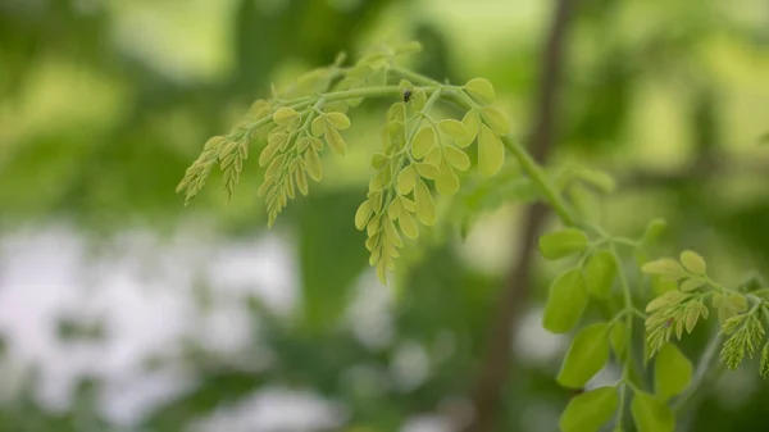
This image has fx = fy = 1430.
The span of the drooping leaf sprig at (400, 154) from edge to edge is 5.3 centimetres.
The maximum extent of the drooping leaf sprig at (400, 154) is roughly 7.7 centimetres.
Judging from the image, the green leaf at (585, 357) is about 1.9 centimetres long.
